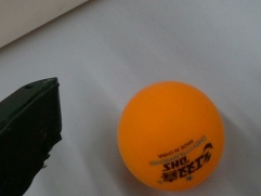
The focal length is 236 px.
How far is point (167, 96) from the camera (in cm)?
8.1
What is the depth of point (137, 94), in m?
0.090
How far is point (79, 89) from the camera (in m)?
0.127
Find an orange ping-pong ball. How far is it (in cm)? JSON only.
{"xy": [170, 134], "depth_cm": 7.4}
